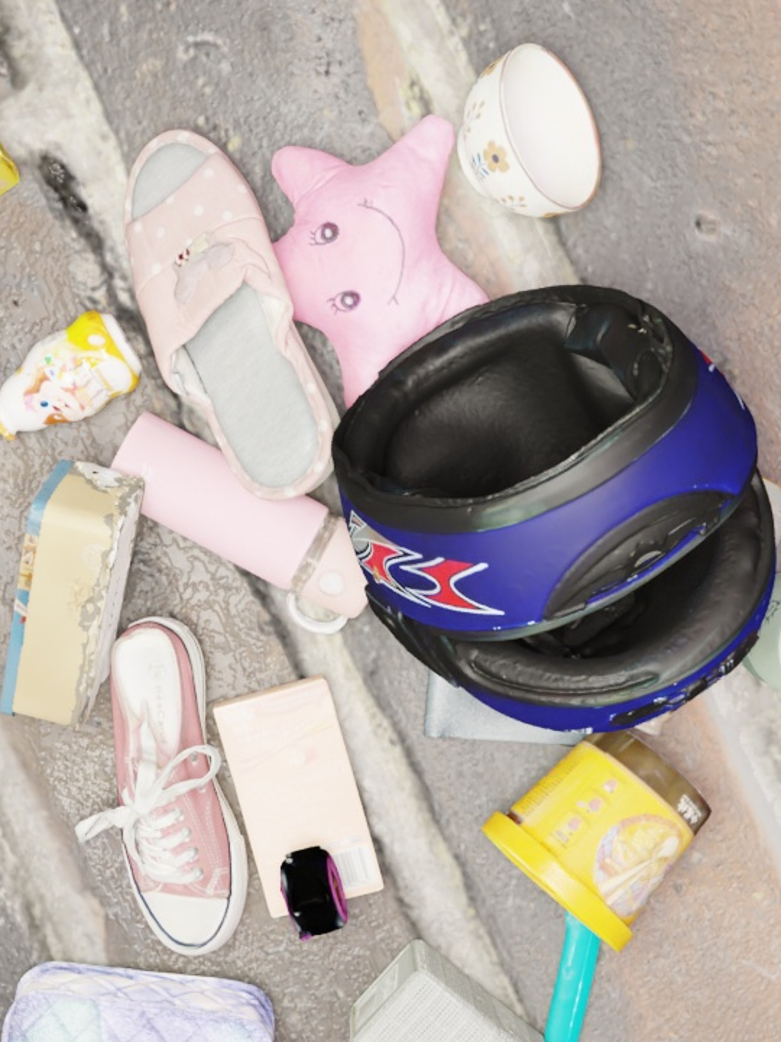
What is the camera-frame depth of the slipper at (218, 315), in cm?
88.5
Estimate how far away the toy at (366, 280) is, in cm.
90.7
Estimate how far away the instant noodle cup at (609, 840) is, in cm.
89.8
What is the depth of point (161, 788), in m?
0.863
